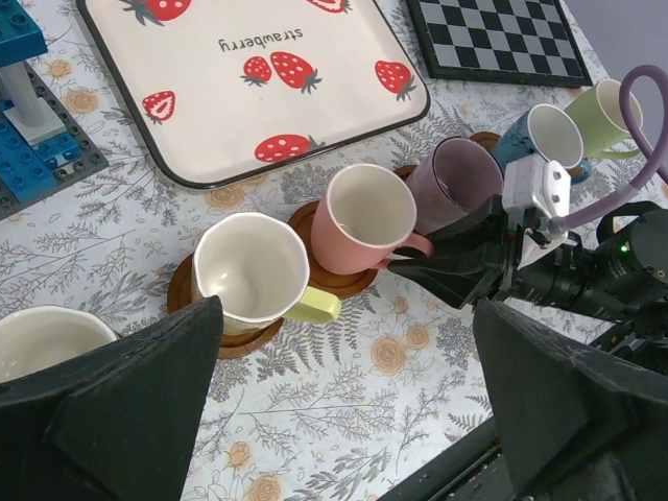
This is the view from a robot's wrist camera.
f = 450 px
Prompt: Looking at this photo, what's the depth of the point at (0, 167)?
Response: 37.4 centimeters

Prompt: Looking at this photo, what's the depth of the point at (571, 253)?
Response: 35.4 centimeters

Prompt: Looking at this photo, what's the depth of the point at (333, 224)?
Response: 37.3 centimeters

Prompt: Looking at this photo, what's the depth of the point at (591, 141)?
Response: 58.0 centimeters

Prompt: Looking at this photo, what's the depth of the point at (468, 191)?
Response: 50.3 centimeters

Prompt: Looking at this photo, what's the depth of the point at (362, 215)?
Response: 44.6 centimeters

